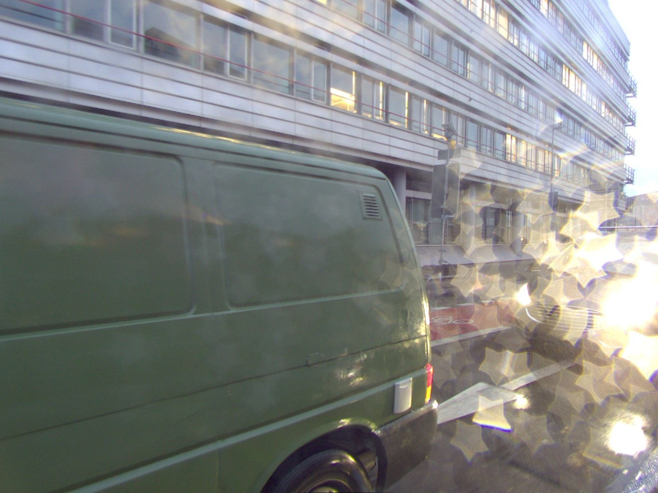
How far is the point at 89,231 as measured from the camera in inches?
43.9

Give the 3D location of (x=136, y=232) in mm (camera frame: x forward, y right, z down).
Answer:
(1202, -553, -40)

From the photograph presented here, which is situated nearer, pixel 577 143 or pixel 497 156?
pixel 497 156

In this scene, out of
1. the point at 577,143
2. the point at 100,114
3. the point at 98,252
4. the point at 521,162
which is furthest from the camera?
the point at 577,143

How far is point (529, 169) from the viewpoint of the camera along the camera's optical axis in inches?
965

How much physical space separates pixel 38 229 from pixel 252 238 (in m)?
0.60

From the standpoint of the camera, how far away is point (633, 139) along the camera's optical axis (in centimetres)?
4367

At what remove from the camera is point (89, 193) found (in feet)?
4.19

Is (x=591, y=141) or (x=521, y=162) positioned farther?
(x=591, y=141)

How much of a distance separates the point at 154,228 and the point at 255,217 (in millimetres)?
441

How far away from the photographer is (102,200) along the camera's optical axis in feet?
3.77

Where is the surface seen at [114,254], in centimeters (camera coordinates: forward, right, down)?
(127, -65, 2)

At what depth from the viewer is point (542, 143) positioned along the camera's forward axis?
25.9m

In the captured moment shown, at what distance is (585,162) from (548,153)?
312 inches

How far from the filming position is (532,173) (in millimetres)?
24718

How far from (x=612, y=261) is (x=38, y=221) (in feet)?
29.1

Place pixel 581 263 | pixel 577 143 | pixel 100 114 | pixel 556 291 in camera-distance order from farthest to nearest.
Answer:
pixel 577 143 > pixel 581 263 > pixel 556 291 > pixel 100 114

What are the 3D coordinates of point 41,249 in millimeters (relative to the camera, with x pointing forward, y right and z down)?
(1040, -708, 6)

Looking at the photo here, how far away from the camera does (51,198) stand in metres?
1.20

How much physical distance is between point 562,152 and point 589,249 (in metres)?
25.0

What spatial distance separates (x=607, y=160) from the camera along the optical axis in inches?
1413

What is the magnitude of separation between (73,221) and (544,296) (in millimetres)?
5568

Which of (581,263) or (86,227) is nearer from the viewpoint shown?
(86,227)
